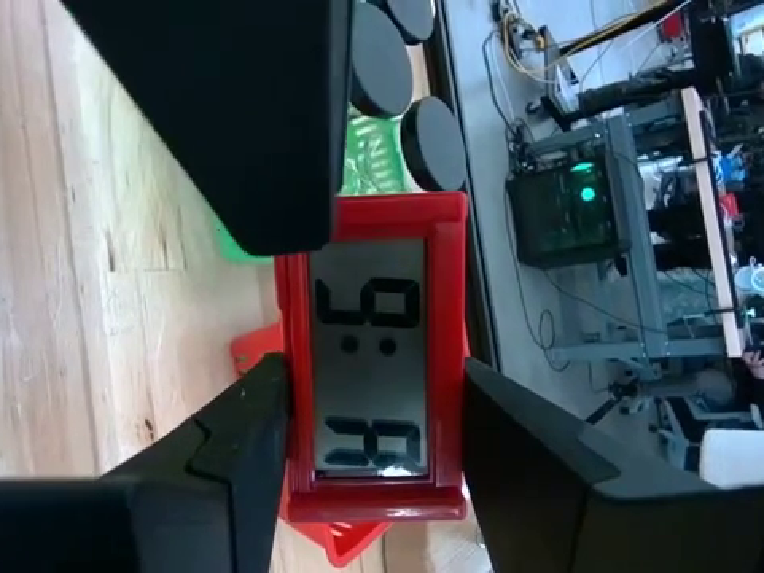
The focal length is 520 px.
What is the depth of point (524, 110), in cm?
309.9
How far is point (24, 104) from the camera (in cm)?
20.5
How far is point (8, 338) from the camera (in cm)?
19.0
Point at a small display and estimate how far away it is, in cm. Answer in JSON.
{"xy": [370, 312], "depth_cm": 9.4}
